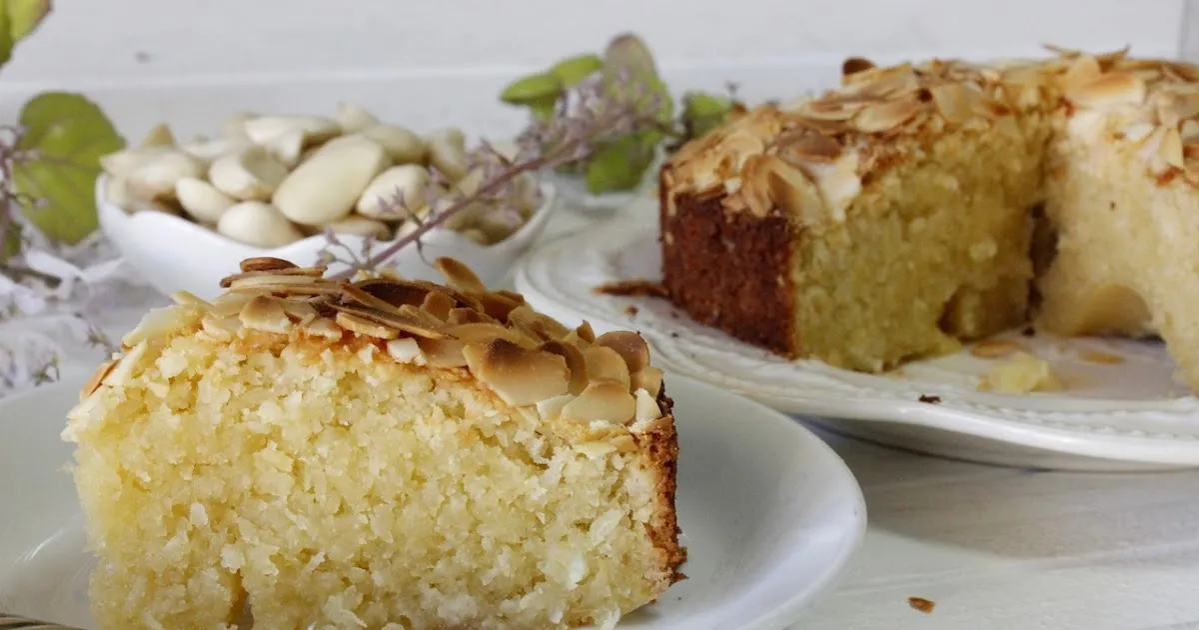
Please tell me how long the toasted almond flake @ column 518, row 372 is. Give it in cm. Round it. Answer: close to 2 centimetres
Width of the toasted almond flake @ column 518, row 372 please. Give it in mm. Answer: Looks like 10 millimetres.
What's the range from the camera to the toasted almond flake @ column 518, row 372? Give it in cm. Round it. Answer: It's roughly 32 centimetres from the lens.
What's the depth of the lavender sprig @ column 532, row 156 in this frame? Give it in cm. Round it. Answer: About 47 centimetres from the camera.
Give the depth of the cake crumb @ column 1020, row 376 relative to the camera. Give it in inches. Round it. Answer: Roughly 16 inches.
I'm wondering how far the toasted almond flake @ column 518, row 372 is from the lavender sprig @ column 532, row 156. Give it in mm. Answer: Somewhere around 162 millimetres.
